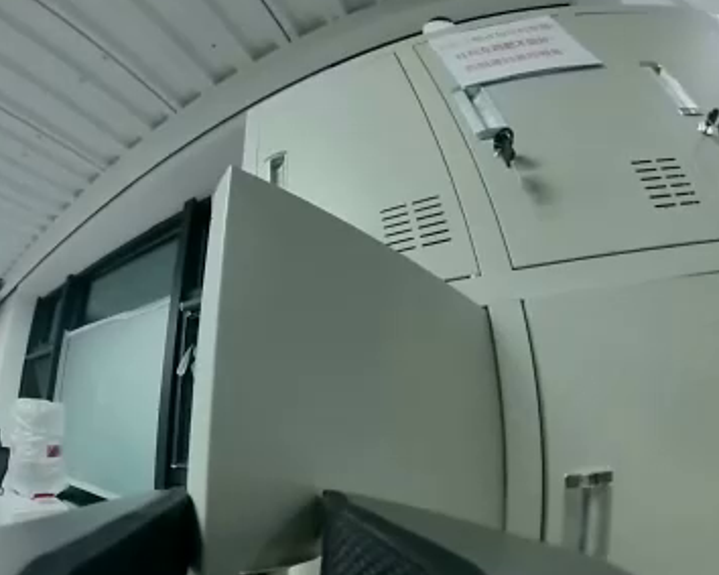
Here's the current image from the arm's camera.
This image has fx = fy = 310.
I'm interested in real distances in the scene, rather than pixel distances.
<question>Point x=415, y=187 is how far from point x=185, y=151? Answer in a sentence.</question>
<answer>The distance separating point x=185, y=151 and point x=415, y=187 is roughly 157.6 centimetres.</answer>
<question>what is distance of point x=120, y=131 to the camera
Answer in a sentence.</question>
<answer>Point x=120, y=131 appears at a camera distance of 142.4 centimetres.</answer>
<question>At which pixel can you see a locker door, and how far away, in cm?</question>
<answer>x=342, y=352, 11.8 centimetres</answer>
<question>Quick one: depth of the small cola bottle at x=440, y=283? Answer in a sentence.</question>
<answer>I can't find the small cola bottle in this picture.</answer>
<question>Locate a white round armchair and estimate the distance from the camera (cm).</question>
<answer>I don't see a white round armchair.</answer>
